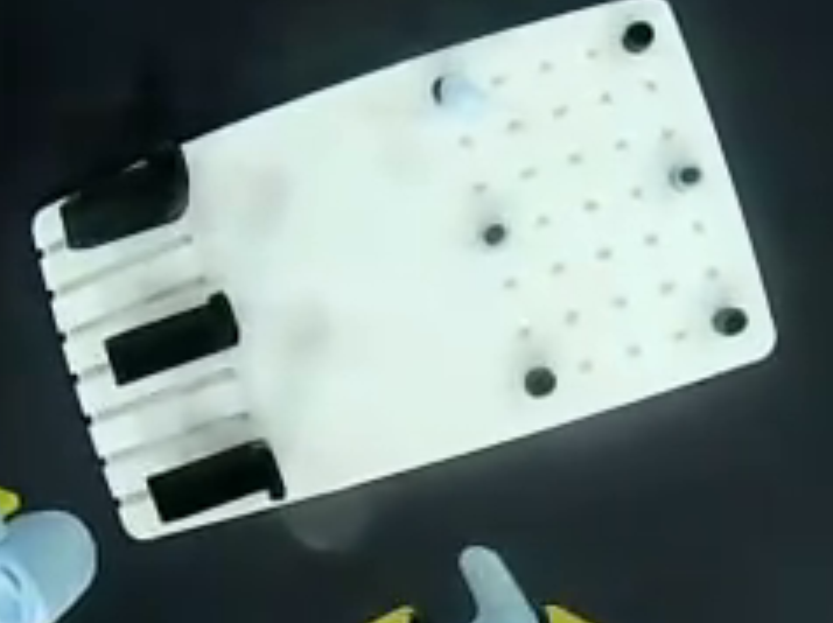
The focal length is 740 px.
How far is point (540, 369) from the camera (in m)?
0.29
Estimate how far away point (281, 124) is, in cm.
28.3
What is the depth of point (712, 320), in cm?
29.2
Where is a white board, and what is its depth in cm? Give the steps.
Pixel: (495, 215)
Edge pixels: (343, 85), (457, 456)
Size in the image = sqrt((457 - 343)^2 + (456 - 85)^2) = 388 px
Real size ≈ 15.8 cm
Depth = focal length * real size / size in the image = 740 * 15.8 / 388 = 30.1 cm
